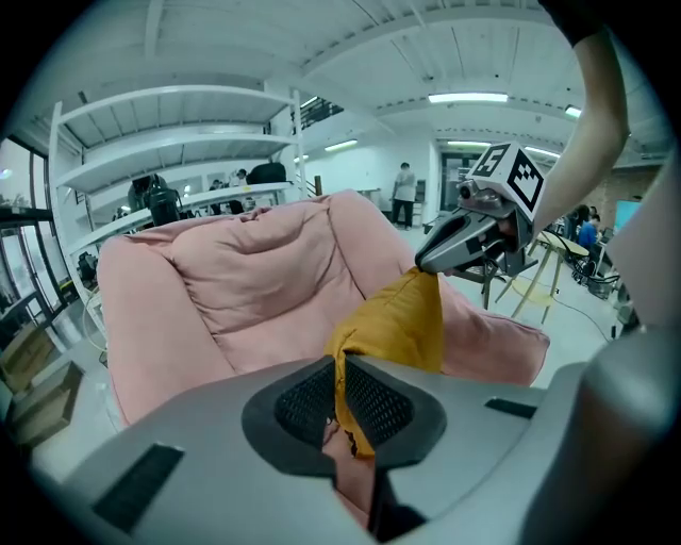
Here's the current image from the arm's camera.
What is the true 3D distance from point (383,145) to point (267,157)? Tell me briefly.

The distance separating point (383,145) and point (267,157) is roughly 374.5 cm.

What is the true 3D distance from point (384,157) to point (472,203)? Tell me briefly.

The distance separating point (384,157) and point (472,203) is roughly 503.3 cm.

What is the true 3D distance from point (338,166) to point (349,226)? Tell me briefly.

The distance separating point (338,166) and point (349,226) is roughly 533.8 cm.

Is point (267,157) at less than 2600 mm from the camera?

Yes.

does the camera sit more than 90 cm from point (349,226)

No.

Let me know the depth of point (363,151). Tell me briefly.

Point (363,151) is at a depth of 405.1 cm.

